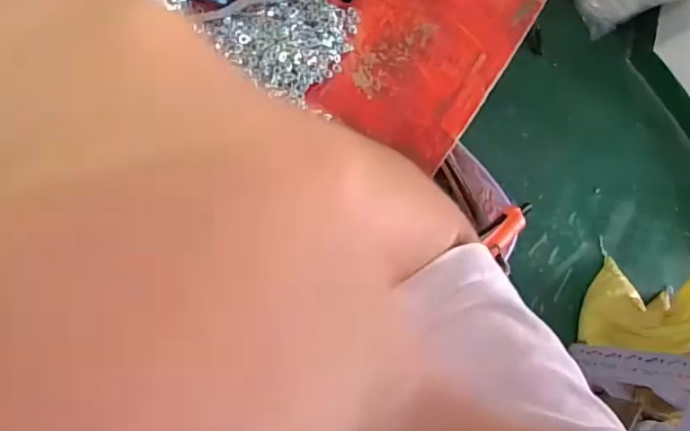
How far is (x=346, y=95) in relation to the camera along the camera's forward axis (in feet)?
1.612

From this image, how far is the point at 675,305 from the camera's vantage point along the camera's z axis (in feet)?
4.243

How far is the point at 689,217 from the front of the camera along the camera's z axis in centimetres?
162.9

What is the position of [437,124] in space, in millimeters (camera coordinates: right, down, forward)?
(92, -86, 530)

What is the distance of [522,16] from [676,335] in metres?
1.082

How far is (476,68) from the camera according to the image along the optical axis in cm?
54.7

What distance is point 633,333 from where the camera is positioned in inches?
50.12

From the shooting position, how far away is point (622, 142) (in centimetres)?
159.7

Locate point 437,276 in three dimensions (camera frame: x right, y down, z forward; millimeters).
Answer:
(41, 26, 237)

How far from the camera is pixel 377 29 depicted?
0.515 m

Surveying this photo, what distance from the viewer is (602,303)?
4.600 feet

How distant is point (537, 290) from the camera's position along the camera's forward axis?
4.666 feet

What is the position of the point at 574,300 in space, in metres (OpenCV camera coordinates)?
(0.663, 0.237, 1.461)
